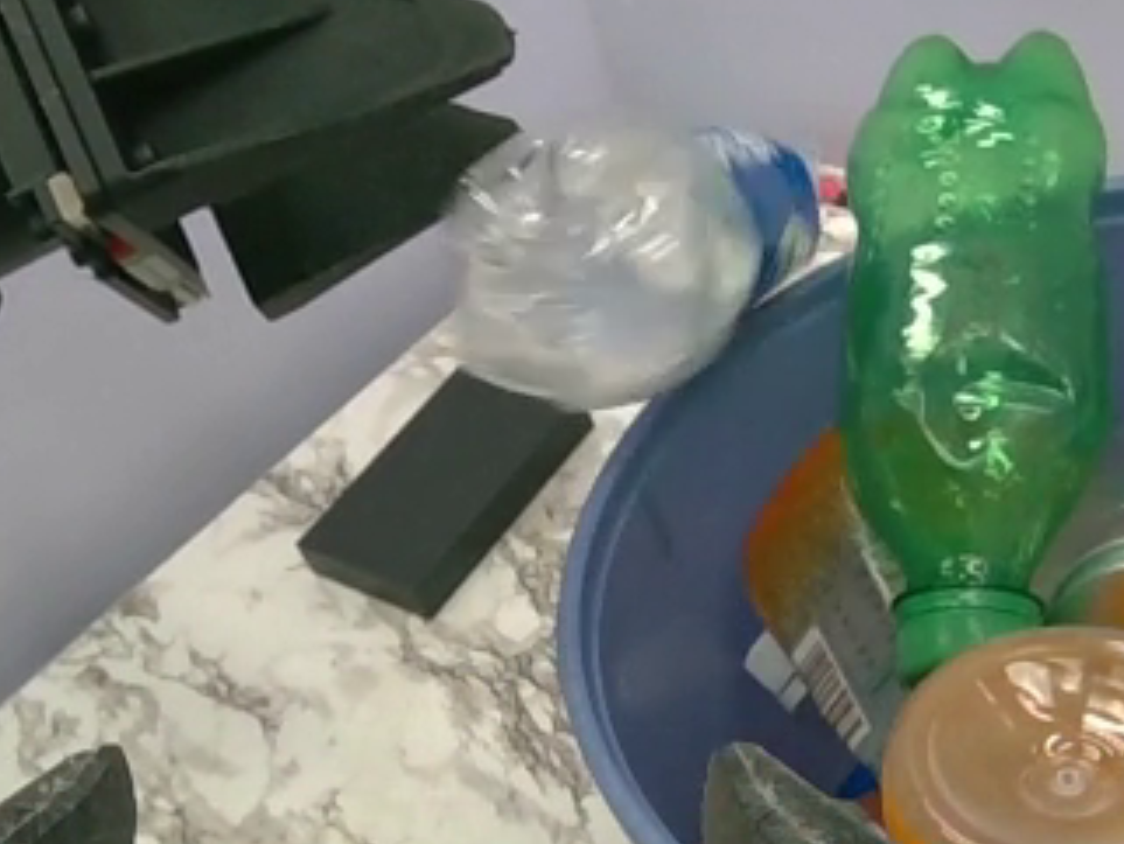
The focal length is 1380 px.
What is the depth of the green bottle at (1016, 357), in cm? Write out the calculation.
Real span ≈ 5.6 cm
Edge pixels: (849, 357), (1108, 357)
Apparent span = 1108 - 849 = 259 px
Depth = focal length * real span / apparent span = 1380 * 5.6 / 259 = 29.8 cm
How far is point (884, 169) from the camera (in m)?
0.323
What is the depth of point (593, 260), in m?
0.292
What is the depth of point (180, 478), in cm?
91.2
